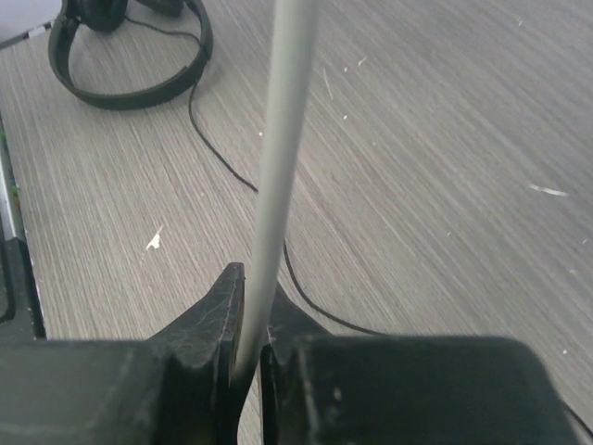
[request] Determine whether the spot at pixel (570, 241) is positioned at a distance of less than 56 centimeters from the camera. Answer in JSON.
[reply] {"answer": true}
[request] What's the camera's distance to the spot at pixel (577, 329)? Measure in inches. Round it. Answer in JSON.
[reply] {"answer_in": 10}
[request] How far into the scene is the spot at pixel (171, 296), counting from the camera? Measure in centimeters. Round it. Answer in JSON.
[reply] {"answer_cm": 28}
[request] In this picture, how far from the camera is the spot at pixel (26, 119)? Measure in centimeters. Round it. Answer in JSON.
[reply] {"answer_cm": 37}
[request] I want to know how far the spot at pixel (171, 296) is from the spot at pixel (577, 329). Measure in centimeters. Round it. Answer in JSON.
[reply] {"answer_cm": 26}
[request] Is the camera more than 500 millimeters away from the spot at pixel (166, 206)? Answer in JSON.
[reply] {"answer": false}
